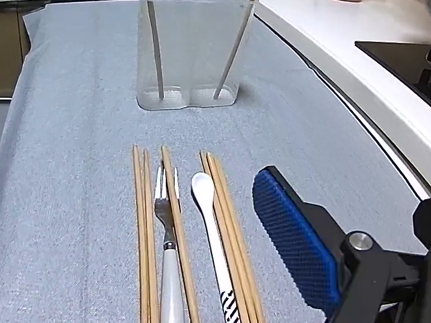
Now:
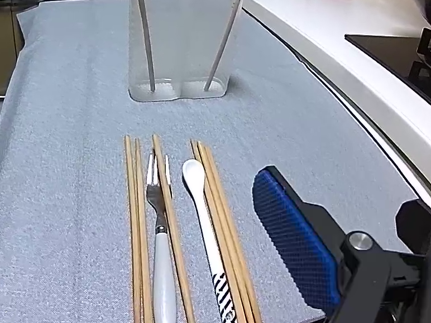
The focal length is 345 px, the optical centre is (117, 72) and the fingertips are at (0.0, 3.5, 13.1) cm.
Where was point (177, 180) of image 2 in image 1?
[186, 193]
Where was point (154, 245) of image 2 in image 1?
[162, 261]
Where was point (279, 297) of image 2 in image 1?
[287, 313]
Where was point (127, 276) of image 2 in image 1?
[134, 293]
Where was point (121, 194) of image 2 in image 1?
[129, 208]
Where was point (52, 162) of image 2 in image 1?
[58, 173]
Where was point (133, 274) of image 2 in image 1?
[140, 291]
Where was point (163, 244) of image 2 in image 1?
[172, 261]
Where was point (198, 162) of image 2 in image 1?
[207, 175]
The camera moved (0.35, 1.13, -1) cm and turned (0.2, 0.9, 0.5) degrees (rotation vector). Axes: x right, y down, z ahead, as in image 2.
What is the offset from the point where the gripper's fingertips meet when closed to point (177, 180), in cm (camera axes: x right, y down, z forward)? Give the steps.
Same point in image 1: (186, 193)
Lens distortion: too large to triangulate
Estimated depth: about 33.4 cm
Right of the camera: about 6.1 cm
Down from the camera: about 11.0 cm
From the fingertips = (right, down, depth) - fingertips = (6.1, 11.0, 33.4) - (0.0, 3.5, 13.1) = (6.1, 7.5, 20.3) cm
Between the fingers? no
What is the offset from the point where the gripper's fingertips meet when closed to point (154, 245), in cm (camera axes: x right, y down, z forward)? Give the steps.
Same point in image 1: (162, 261)
Lens distortion: too large to triangulate
Estimated depth: about 26.4 cm
Right of the camera: about 3.1 cm
Down from the camera: about 14.7 cm
From the fingertips = (right, down, depth) - fingertips = (3.1, 14.7, 26.4) - (0.0, 3.5, 13.1) = (3.1, 11.2, 13.3) cm
Between the fingers? no
